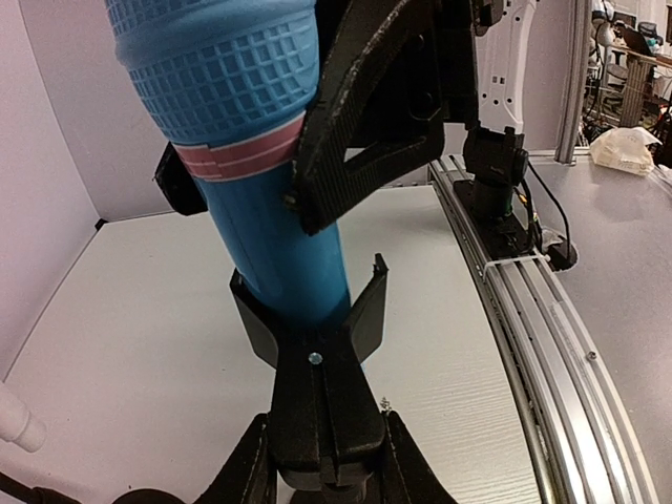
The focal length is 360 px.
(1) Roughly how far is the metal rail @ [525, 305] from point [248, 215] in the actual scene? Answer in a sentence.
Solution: Point [248, 215] lies at a distance from the metal rail @ [525, 305] of about 15.8 inches.
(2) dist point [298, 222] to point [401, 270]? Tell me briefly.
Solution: The distance separating point [298, 222] and point [401, 270] is roughly 15.9 inches.
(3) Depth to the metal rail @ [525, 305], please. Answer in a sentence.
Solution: From the viewpoint of this photo, the metal rail @ [525, 305] is 14.9 inches away.
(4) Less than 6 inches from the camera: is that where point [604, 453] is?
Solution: No
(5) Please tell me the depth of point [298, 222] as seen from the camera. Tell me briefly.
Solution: The range from the camera to point [298, 222] is 3.4 inches.
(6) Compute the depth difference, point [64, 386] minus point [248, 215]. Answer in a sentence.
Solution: Taking point [248, 215] as the reference, point [64, 386] is farther away by 11.5 inches.
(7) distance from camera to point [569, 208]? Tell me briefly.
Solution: The camera's distance to point [569, 208] comes out to 20.3 inches.
